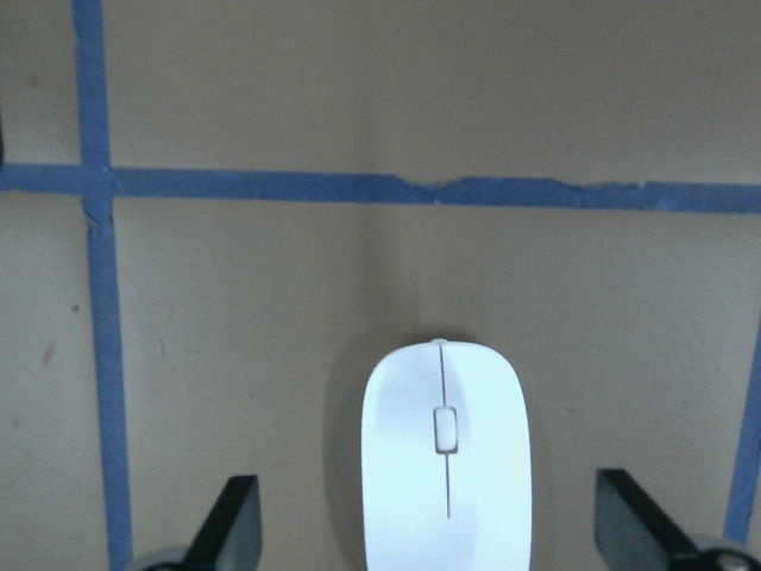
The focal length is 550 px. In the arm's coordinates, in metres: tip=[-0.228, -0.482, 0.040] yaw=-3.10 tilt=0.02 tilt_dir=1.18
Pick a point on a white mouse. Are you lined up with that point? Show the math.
White mouse: at (445, 422)
Spot straight below the gripper: (419, 448)
Gap right in the image ≈ 0.008 m
Gap up in the image ≈ 0.008 m
Image right, in the arm's axes = (cos(yaw), sin(yaw)) = (cos(-3.10), sin(-3.10)) = (-0.999, -0.042)
Image up, in the arm's axes = (-sin(yaw), cos(yaw)) = (0.042, -0.999)
Move = gap right × image right + gap up × image up = 0.008 × (-0.999, -0.042) + 0.008 × (0.042, -0.999) = (-0.008, -0.008) m
Goal = tip + move = (-0.228, -0.482) + (-0.008, -0.008) = (-0.236, -0.490) m
Distance to move = √((-0.008)² + (-0.008)²) = 0.011 m
Lined up (within 0.02 m)? 0.011 < 0.02, so yes
